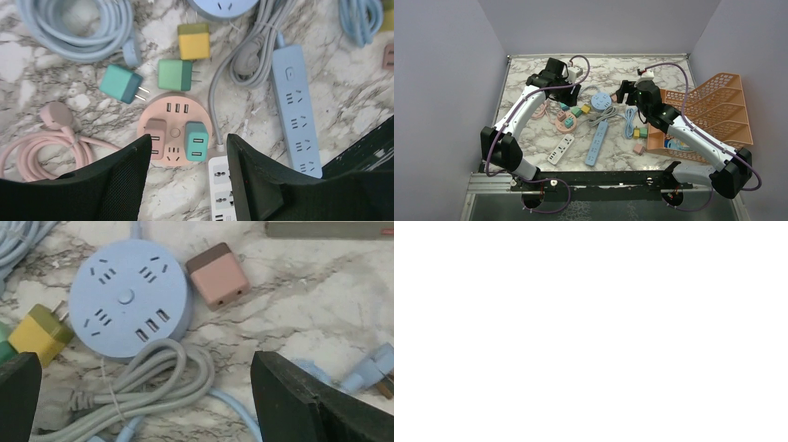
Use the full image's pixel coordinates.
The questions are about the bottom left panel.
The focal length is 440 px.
> How wide should I open the fingers to get around the loose pink plug located at (217,276)? Give it in cm. Answer in JSON.
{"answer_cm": 4.1}
> From this vantage point, how far off is the blue round hub located at (129,296)? Give it in cm. Answer in JSON.
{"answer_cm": 37.5}
